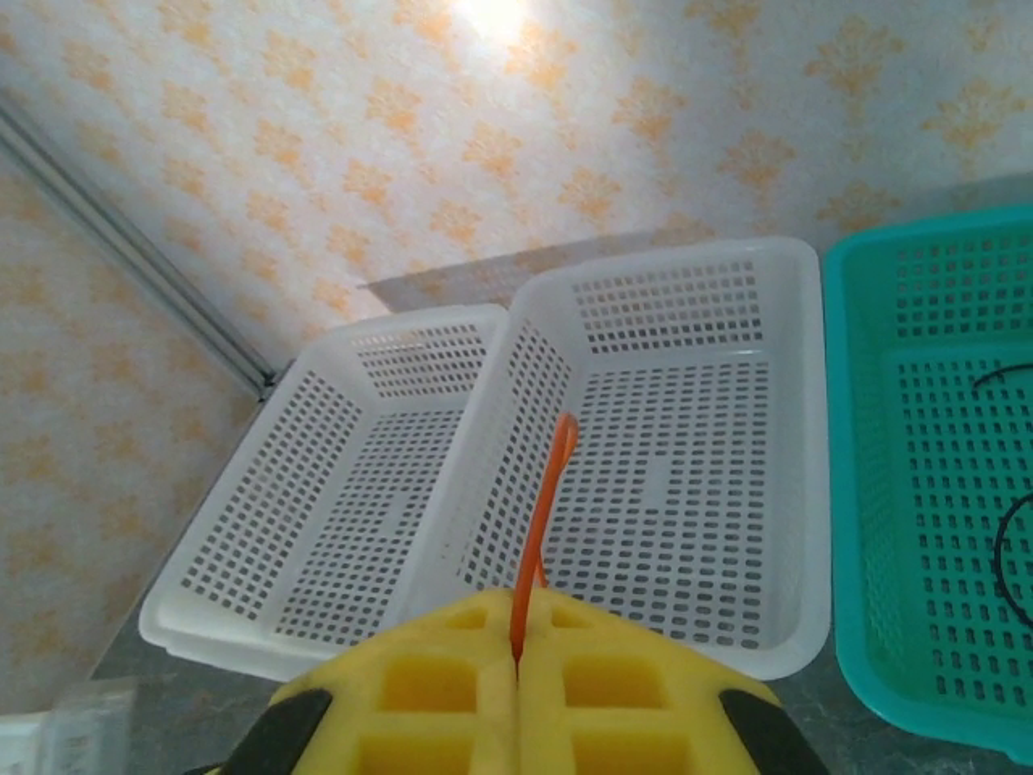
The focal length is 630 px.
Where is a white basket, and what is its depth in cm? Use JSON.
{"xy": [281, 573], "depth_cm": 60.8}
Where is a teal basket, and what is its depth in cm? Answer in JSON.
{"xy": [930, 297], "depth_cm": 48.1}
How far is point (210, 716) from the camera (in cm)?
55.2
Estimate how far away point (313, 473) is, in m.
0.66
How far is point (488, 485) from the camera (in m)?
0.50
